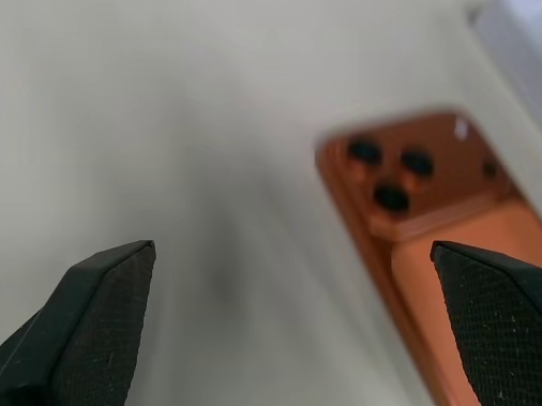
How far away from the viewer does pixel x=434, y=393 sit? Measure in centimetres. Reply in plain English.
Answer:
The range from the camera to pixel x=434, y=393 is 12.7 centimetres.
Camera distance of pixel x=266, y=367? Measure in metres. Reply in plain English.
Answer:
The distance between the lens and pixel x=266, y=367 is 0.120 metres.
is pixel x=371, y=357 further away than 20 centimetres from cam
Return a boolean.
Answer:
false
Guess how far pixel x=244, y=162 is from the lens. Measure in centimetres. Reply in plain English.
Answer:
The camera sees pixel x=244, y=162 at a depth of 15.4 centimetres.
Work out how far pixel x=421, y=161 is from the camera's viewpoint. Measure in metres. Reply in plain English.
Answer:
Relative to the camera, pixel x=421, y=161 sits at a depth of 0.161 metres.
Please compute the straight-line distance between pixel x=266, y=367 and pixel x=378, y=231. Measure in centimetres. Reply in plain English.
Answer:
Straight-line distance, pixel x=266, y=367 to pixel x=378, y=231: 5.8 centimetres.
